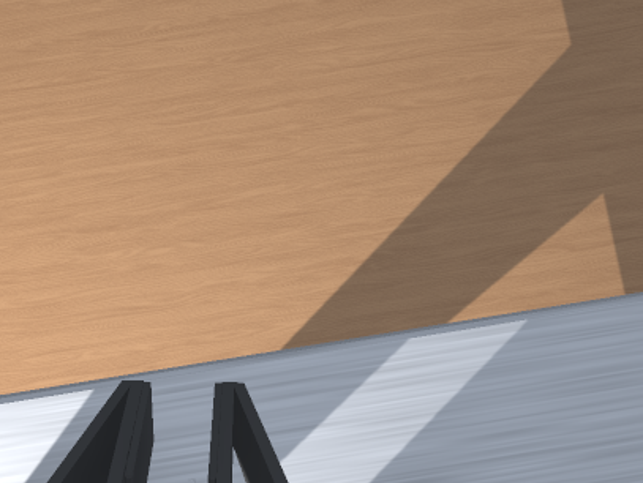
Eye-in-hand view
In this image, the depth of the surface at (395, 471) is roughly 0.270 meters.
The surface at (395, 471) and the surface at (26, 310) are 1.020 meters apart.
Of the surface at (623, 444) and the surface at (125, 24), the one farther from the camera is the surface at (125, 24).
The surface at (26, 310) appears at a camera distance of 1.159 meters.
The z-distance from the camera to the surface at (174, 286) is 1.180 meters.
